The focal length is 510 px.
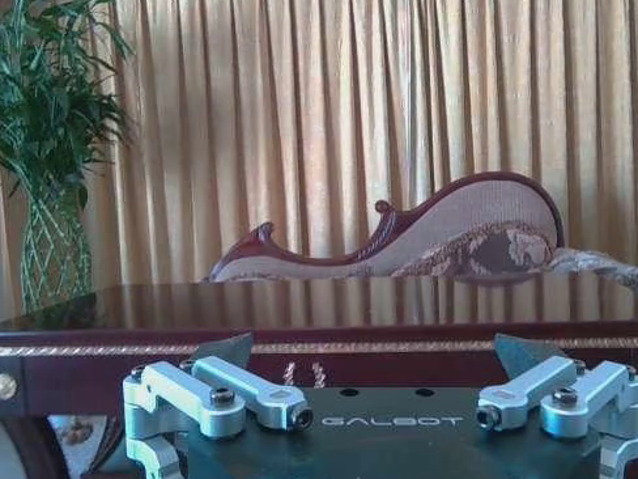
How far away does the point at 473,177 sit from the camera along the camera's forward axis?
2.327 metres

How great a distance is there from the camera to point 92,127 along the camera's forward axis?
2.548 meters

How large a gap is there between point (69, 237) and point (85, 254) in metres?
0.118

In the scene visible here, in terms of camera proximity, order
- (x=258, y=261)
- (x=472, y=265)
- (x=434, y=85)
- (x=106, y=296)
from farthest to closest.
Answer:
(x=434, y=85) > (x=258, y=261) > (x=472, y=265) > (x=106, y=296)

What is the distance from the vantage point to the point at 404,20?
2785 mm

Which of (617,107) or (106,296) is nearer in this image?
(106,296)

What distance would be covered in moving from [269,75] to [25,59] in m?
1.213

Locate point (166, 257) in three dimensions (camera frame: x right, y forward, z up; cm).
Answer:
(-91.5, 315.0, -10.4)

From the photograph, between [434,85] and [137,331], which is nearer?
[137,331]

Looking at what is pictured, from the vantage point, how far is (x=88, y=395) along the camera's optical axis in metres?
0.909

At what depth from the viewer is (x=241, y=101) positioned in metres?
3.001

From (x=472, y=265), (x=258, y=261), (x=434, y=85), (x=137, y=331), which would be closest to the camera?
(x=137, y=331)

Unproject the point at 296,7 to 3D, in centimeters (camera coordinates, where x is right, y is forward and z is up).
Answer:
(-12.9, 289.9, 133.2)

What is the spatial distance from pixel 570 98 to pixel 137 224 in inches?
103.37

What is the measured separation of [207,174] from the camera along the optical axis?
10.097ft

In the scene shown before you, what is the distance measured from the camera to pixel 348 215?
295.5cm

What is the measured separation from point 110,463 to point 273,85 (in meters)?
2.091

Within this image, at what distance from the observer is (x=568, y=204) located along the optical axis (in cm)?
277.9

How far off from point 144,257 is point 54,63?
117.9 centimetres

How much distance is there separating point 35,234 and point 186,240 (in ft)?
2.804

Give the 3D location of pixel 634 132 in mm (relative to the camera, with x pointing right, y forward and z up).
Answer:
(1746, 2695, 590)

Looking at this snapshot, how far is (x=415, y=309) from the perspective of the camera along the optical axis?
0.890 meters

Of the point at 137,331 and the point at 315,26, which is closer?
the point at 137,331
